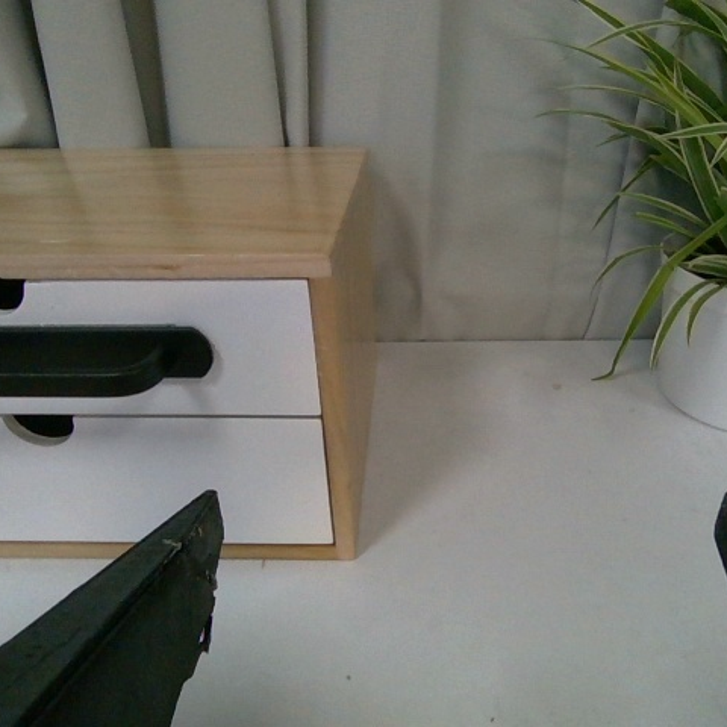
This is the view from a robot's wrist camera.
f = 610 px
Depth-wise, along the approach, the handle seen at (5, 359) lies in front of the fingers by 179 millimetres.
In the gripper's forward direction, the gap from the tips to the drawer seen at (258, 326) measures 197 millimetres.
The drawer seen at (258, 326) is positioned to the gripper's left.
Lining my fingers up with the handle seen at (5, 359) takes a sideways move of 205 millimetres left.
